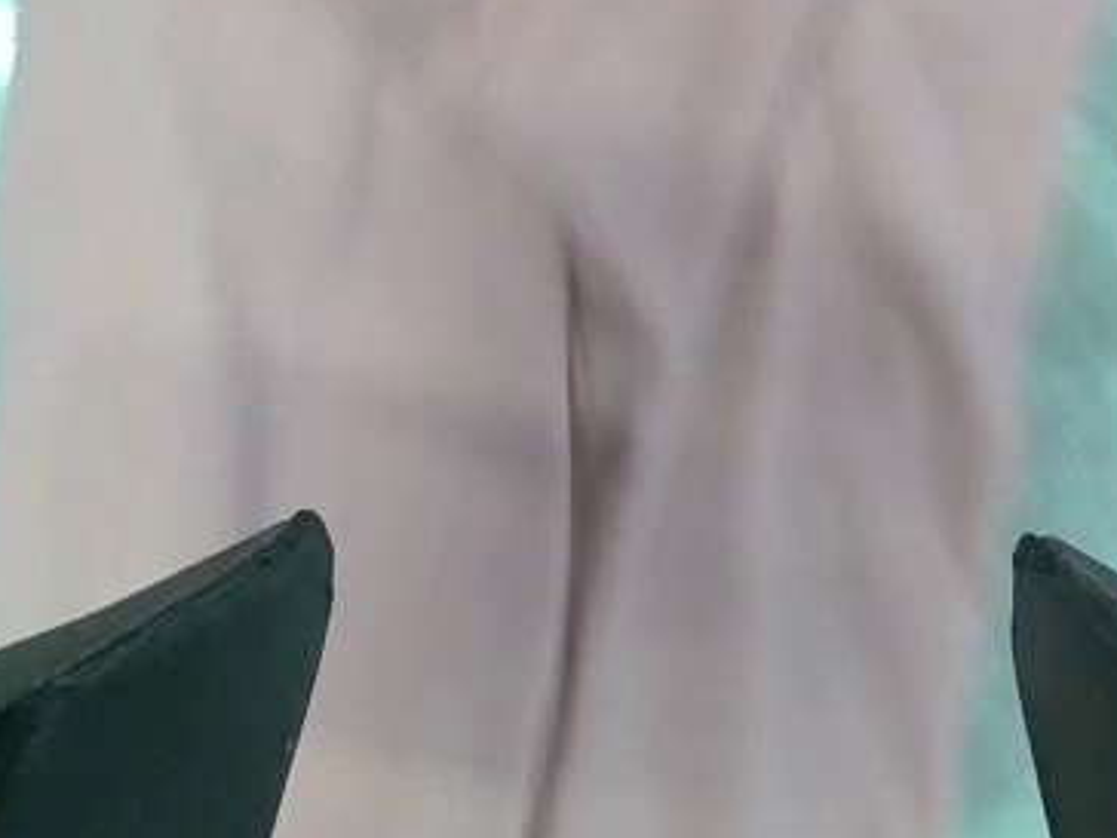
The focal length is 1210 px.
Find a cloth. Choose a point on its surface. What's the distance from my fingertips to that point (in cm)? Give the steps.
Where the fingertips would meet: at (665, 556), depth: about 14.9 cm
Cloth: at (544, 90), depth: about 24.9 cm
Forward = object depth - fingertip depth = 24.9 - 14.9 = 10.0 cm
Right of the fingertips: about -2.9 cm
Down from the fingertips: about -8.5 cm
Distance = sqrt(forward^2 + right^2 + down^2) = sqrt(10.0^2 + (-2.9)^2 + (-8.5)^2) = 13.4 cm
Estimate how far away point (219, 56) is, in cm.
23.0
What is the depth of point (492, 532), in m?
0.264
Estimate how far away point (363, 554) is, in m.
0.257
